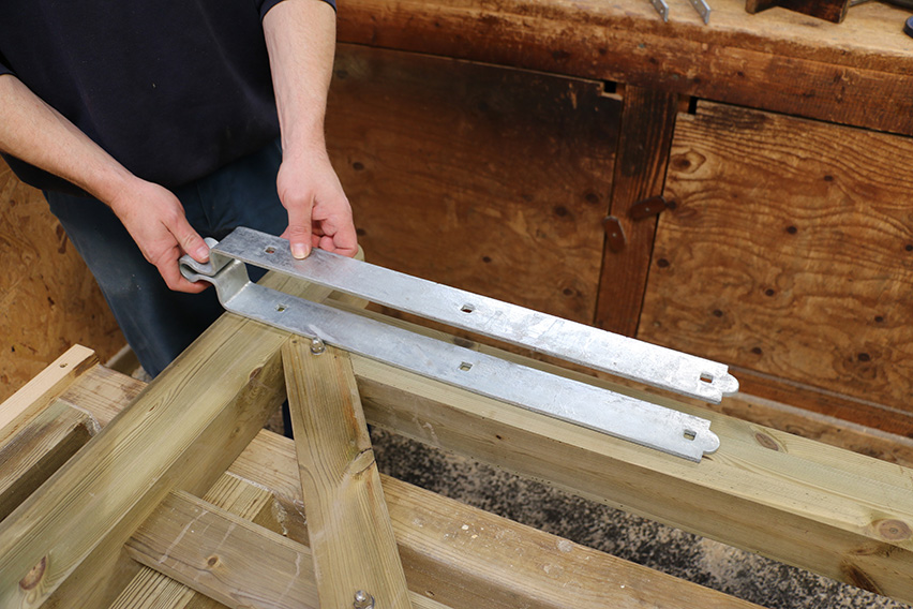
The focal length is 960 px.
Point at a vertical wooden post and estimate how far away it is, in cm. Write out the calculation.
Pixel: (626, 193)
Opposite edges: (615, 330), (652, 90)
Span in the image = sqrt((652 - 615)^2 + (330 - 90)^2) = 243 px
True span ≈ 36.8 cm
Distance = focal length * true span / span in the image = 960 * 36.8 / 243 = 145.4 cm
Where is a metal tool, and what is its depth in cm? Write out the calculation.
Pixel: (460, 357)
Opposite edges: (181, 258), (708, 421)
Span in the image = sqrt((708 - 181)^2 + (421 - 258)^2) = 552 px
True span ≈ 54.9 cm
Distance = focal length * true span / span in the image = 960 * 54.9 / 552 = 95.5 cm
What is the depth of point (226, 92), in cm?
113.8
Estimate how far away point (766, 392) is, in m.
1.62
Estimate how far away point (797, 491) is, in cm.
87.6
